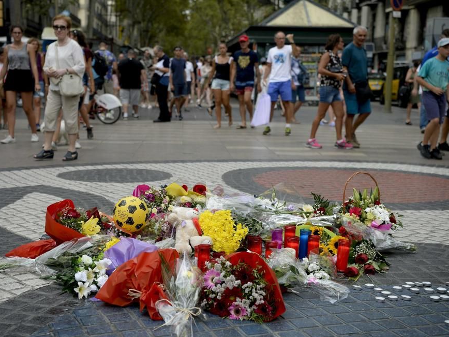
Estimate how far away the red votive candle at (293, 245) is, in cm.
414.8
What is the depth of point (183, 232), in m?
4.059
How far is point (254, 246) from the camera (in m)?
4.020
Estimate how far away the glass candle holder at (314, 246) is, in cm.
416.4
